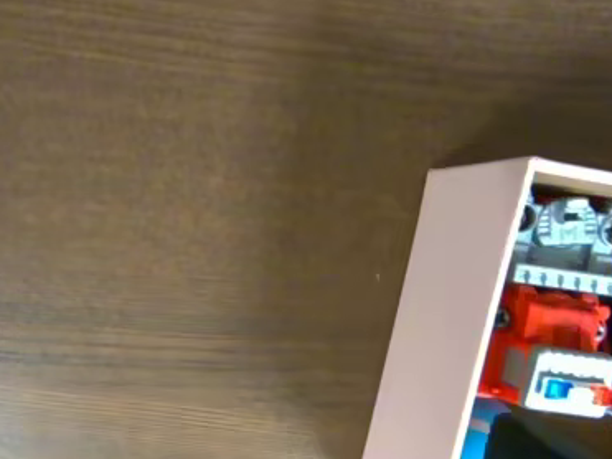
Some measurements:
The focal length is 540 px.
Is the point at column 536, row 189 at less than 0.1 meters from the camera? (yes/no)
No.
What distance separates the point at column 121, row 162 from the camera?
0.276 meters.
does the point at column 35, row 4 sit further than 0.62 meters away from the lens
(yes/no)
No.
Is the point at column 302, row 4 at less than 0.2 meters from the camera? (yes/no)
No.
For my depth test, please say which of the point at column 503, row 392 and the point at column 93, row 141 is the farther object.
The point at column 93, row 141.
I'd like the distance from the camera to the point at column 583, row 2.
0.296 meters.
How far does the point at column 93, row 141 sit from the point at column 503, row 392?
0.229 meters.
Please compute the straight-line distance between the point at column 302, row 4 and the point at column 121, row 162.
0.125 meters.
